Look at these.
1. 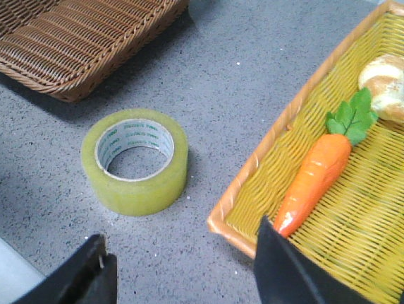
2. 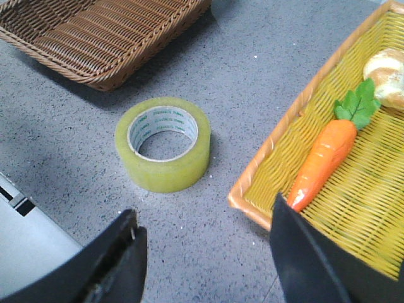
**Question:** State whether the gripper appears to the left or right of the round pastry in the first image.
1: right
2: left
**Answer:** 2

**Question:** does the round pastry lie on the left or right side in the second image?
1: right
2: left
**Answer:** 1

